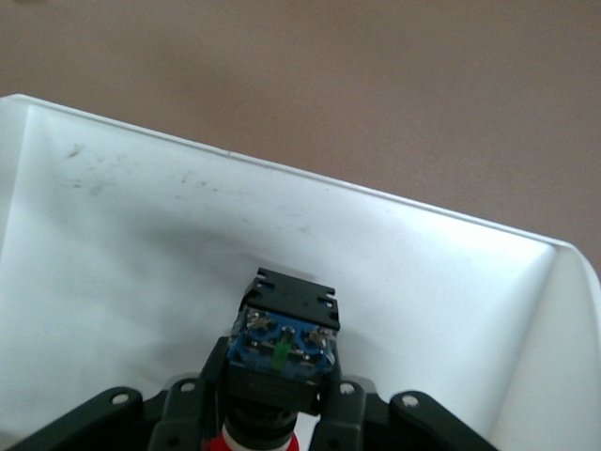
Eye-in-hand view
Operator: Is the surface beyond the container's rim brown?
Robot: Yes, the surface beyond the rim is brown.
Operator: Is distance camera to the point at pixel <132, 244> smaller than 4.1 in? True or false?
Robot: False
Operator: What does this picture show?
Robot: A black robotic gripper is holding a small device with black, blue and red parts over a white plastic container.
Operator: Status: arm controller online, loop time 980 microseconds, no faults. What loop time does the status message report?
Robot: 980 microseconds
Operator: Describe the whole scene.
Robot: Two black gripper fingers reach in from the bottom edge and hold a small black and blue component with a red part at its lower end. Behind it is a white container with smooth sides and a few dark scuff marks. A plain brown surface fills the top of the view.
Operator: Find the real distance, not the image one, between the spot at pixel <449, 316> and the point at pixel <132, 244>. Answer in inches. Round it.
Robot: About 8 in apart.
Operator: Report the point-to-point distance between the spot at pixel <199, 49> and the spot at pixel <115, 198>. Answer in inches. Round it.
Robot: roughly 6 in
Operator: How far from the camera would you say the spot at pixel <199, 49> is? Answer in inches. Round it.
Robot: 12 in.
